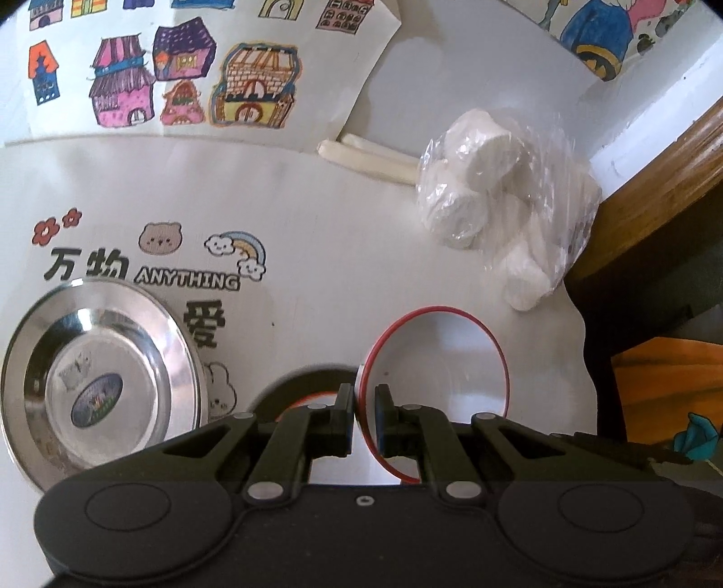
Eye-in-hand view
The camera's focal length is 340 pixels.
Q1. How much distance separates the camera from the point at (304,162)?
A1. 33.6 cm

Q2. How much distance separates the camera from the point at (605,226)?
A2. 37.9 cm

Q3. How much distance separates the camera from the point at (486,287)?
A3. 36.1 cm

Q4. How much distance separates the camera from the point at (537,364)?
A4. 34.5 cm

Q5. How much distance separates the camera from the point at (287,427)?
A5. 8.9 cm

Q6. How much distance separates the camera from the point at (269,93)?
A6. 27.5 cm

